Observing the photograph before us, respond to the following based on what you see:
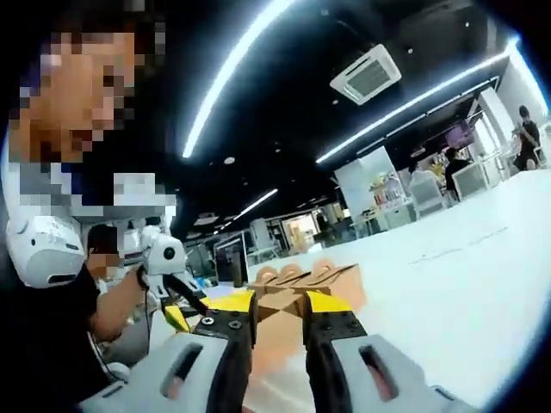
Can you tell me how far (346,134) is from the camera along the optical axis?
3.495 meters

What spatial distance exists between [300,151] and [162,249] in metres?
3.801

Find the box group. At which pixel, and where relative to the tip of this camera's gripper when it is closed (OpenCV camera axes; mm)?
(301, 280), offset (32, 88, 210)

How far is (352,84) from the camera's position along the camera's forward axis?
1871 mm

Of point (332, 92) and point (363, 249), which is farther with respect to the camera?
point (332, 92)

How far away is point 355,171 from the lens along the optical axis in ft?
16.772

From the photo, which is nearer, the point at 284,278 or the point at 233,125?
the point at 284,278

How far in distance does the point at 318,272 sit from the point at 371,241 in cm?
67.3

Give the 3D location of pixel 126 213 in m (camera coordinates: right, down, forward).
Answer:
(-2.192, 0.086, 1.917)

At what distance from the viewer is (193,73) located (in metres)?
1.386

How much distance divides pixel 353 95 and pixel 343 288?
8.925 ft

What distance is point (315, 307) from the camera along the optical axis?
0.285 feet

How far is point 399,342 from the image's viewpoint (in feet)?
0.460

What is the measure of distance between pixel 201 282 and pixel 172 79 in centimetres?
202.4

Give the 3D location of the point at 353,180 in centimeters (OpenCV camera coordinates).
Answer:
(225.3, -84.4, 519.4)

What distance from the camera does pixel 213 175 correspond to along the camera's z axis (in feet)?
11.999

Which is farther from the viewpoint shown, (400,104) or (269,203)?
(269,203)

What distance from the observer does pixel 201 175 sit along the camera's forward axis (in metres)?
3.543
